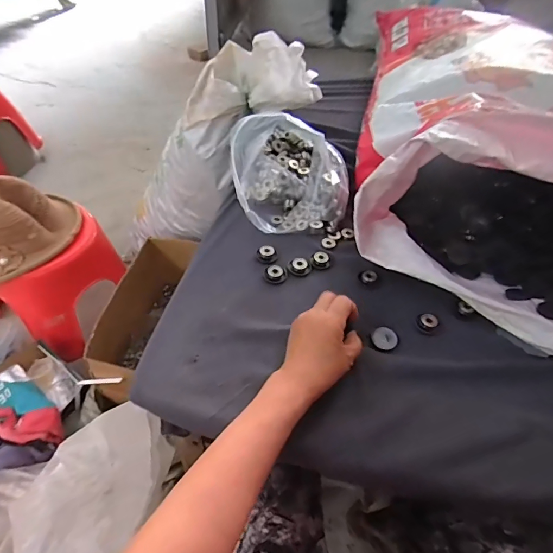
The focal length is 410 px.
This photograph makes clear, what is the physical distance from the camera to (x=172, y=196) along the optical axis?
3.303 ft

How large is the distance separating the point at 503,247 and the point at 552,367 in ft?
0.729

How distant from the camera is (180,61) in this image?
87.84 inches

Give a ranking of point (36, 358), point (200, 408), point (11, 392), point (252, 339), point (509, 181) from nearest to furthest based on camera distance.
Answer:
point (200, 408), point (252, 339), point (509, 181), point (11, 392), point (36, 358)

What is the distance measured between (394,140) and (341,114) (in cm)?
43.9

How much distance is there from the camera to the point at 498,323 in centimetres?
54.6

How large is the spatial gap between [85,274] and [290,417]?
0.730m

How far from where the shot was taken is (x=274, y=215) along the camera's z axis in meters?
0.673

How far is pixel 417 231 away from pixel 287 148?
0.271 m

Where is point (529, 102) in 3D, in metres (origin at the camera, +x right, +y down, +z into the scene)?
(0.438, -0.302, 0.705)

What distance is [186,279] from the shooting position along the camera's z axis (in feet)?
1.885

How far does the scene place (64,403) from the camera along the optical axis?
894 mm

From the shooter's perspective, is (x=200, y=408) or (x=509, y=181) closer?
(x=200, y=408)

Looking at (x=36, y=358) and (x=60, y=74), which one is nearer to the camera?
(x=36, y=358)

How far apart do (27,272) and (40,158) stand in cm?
94.7

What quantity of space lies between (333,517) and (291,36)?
256.9 cm

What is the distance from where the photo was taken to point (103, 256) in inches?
38.65

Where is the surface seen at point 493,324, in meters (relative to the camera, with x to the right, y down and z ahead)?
(0.291, 0.064, 0.547)

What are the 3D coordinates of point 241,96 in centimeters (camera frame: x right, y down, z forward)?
(-7.4, -38.1, 86.0)

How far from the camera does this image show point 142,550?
0.986ft

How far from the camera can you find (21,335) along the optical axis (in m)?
0.958

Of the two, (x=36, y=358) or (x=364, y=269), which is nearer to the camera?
(x=364, y=269)

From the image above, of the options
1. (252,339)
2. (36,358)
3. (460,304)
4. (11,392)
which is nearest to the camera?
(252,339)
